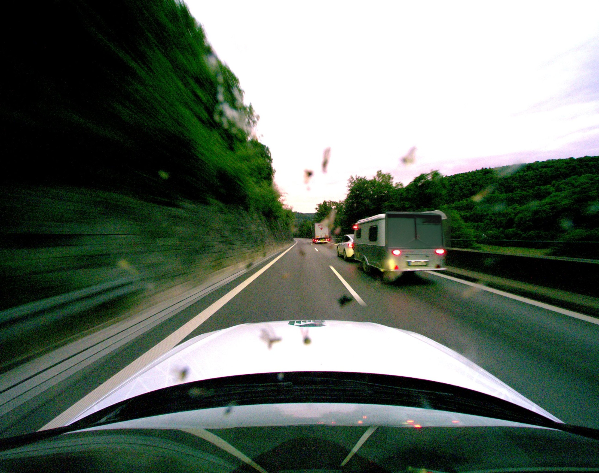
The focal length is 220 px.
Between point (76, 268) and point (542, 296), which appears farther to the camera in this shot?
point (542, 296)

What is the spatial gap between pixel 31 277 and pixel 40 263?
0.93 ft

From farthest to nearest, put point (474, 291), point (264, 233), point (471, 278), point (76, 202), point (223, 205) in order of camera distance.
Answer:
point (264, 233) → point (223, 205) → point (471, 278) → point (474, 291) → point (76, 202)

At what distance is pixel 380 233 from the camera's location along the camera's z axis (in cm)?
703

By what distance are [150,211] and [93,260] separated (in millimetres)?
1927

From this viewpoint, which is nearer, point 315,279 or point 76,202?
point 76,202

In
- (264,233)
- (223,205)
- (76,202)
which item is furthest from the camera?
(264,233)

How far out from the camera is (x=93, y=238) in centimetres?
463

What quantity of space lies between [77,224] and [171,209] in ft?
8.83

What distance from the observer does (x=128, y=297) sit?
4533 mm

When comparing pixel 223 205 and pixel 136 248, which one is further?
pixel 223 205

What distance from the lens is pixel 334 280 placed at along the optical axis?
7.64 metres

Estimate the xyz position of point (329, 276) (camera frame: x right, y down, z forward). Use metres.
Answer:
(0.98, 1.54, 8.53)

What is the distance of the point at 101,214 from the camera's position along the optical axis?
15.8 ft

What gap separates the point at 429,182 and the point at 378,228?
154 ft

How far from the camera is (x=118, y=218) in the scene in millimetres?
4936

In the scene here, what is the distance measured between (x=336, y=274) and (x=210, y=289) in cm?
450

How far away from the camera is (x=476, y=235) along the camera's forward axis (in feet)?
199

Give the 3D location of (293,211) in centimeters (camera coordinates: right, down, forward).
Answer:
(-281, -621, 6005)

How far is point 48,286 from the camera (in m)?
4.09

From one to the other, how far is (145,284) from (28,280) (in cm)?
171

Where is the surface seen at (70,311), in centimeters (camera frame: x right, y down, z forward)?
(-330, 107, 317)

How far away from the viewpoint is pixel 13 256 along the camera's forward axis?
403 cm
